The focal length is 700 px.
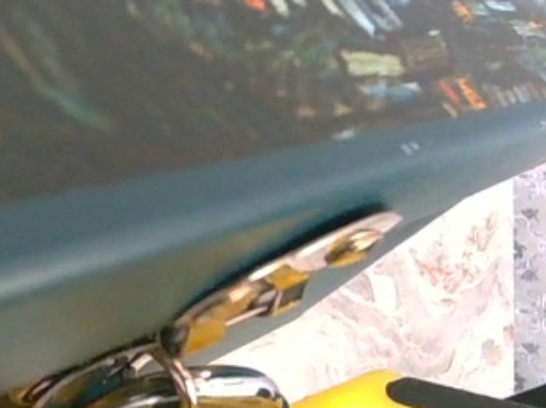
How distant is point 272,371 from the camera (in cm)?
28.8

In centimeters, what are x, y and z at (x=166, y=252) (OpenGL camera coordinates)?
(-0.8, -0.3, -4.9)

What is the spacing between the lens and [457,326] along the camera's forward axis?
46.7cm

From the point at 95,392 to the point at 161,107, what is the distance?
0.035 m

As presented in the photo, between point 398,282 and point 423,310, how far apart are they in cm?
4.0

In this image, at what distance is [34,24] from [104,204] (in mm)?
14

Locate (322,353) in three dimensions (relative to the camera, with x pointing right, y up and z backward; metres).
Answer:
(0.021, -0.068, -0.323)

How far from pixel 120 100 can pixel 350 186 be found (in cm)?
2.4

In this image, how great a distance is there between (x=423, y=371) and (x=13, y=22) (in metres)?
0.405

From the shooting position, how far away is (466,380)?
0.481m

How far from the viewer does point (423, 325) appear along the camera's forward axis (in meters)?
0.419

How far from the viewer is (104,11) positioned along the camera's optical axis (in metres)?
0.052

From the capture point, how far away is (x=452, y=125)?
0.257ft

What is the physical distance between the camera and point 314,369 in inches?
12.48

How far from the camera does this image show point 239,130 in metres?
0.056

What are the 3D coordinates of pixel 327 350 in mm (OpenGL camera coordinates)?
(24, -67, -326)

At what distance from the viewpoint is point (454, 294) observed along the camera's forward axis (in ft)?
1.508
